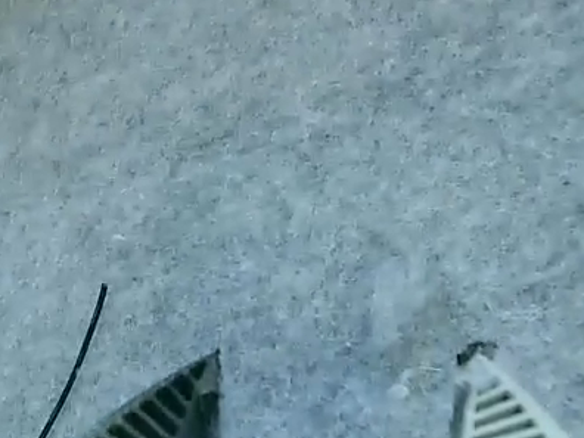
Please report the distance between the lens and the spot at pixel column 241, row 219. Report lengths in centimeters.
Roughly 23.0cm

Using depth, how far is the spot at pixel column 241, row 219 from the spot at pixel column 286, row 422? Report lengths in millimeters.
Roughly 71mm

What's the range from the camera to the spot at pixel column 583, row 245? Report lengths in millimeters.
Roughly 179mm

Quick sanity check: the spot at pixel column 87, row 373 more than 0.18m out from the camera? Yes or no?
Yes

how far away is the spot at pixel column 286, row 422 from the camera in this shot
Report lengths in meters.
Roughly 0.201m

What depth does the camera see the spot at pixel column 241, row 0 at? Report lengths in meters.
Roughly 0.261m

